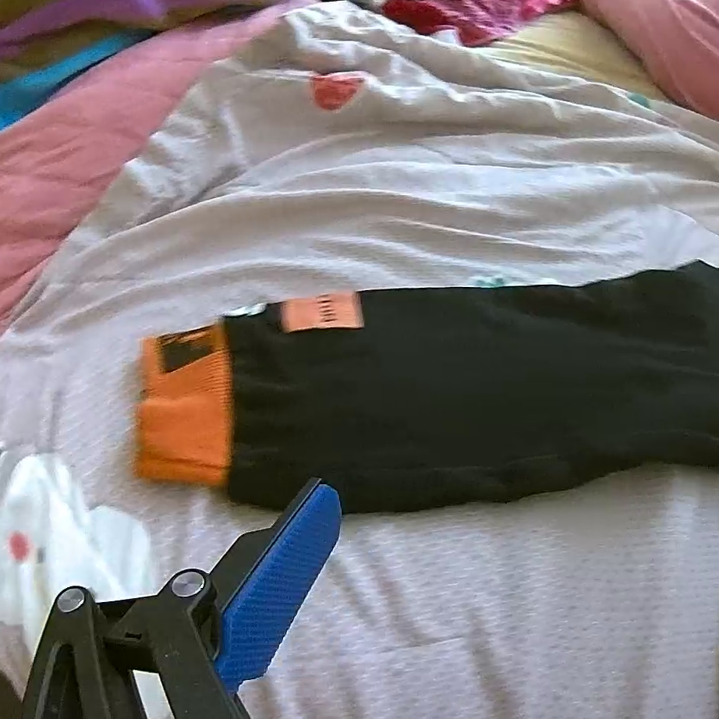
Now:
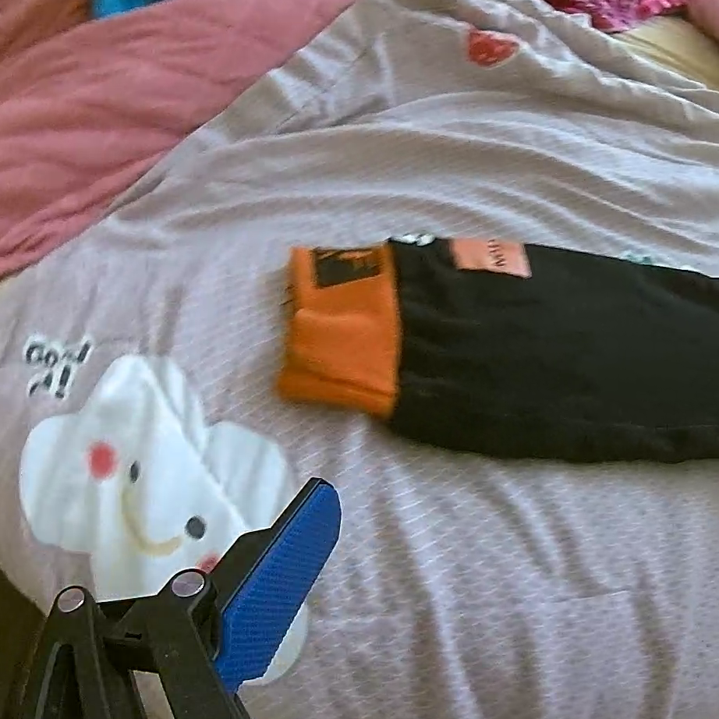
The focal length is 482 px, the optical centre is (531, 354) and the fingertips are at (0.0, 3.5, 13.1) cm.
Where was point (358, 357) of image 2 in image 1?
[195, 436]
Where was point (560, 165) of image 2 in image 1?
[400, 200]
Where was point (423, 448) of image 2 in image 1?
[265, 512]
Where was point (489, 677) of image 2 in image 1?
out of view
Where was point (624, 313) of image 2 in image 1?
[461, 347]
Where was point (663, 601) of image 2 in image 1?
[500, 647]
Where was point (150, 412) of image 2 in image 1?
[46, 503]
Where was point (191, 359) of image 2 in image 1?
[72, 454]
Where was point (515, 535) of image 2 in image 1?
[340, 589]
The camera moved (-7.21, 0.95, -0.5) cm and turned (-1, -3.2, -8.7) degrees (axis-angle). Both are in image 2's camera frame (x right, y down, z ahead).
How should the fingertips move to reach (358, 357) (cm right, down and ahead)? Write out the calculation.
Same point in image 1: (195, 436)
Lens distortion: too large to triangulate
Depth by eye ≈ 18.4 cm
Right of the camera ≈ -6.9 cm
Down from the camera ≈ 0.1 cm
Offset = (right, down, depth) - fingertips = (-6.9, 0.1, 18.4) - (0.0, 3.5, 13.1) = (-6.9, -3.4, 5.3) cm
Would the fingertips close on that exact spot? no
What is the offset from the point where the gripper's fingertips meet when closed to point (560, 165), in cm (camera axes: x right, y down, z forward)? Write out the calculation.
Same point in image 1: (400, 200)
Lens distortion: too large to triangulate
Depth by eye ≈ 30.6 cm
Right of the camera ≈ 2.0 cm
Down from the camera ≈ -12.7 cm
Offset = (right, down, depth) - fingertips = (2.0, -12.7, 30.6) - (0.0, 3.5, 13.1) = (2.0, -16.2, 17.5) cm
Would the fingertips close on that exact spot? no
